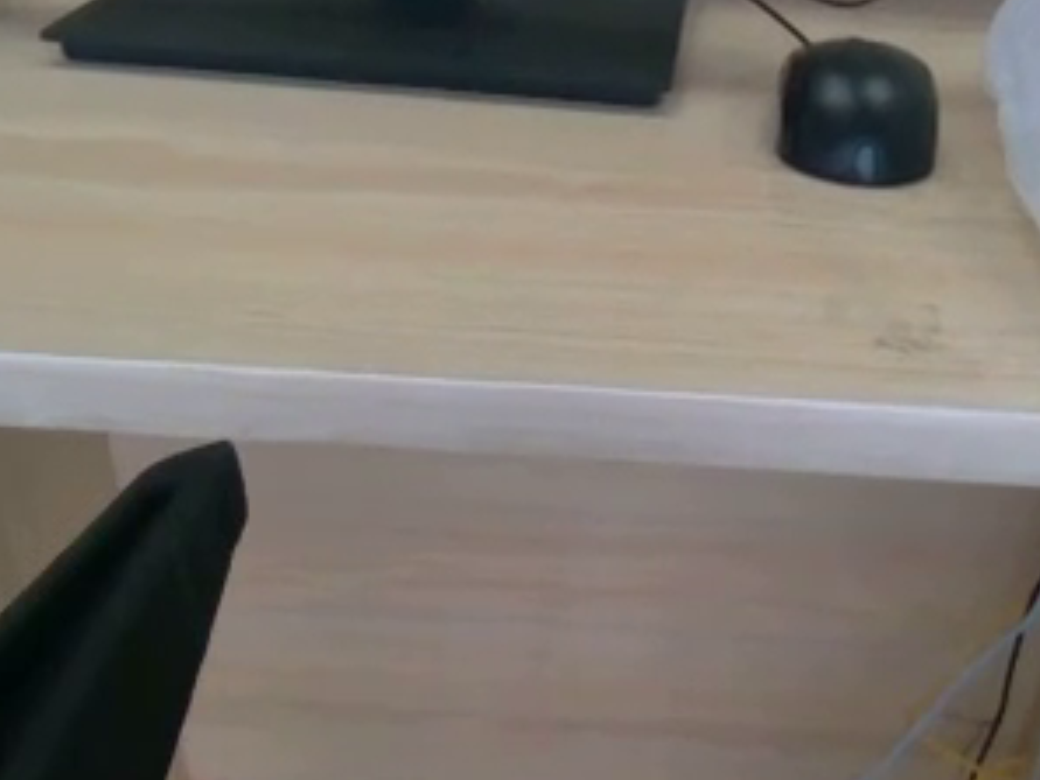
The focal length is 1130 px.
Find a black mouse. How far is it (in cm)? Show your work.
Pixel: (859, 131)
Edge pixels: (782, 111), (936, 111)
Size in pixels = 936 - 782 = 154 px
Actual size ≈ 5.0 cm
Depth = focal length · actual size / size in pixels = 1130 · 5.0 / 154 = 36.7 cm
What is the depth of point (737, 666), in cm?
90.6
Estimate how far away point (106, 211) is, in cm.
32.3
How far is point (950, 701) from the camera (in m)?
0.91
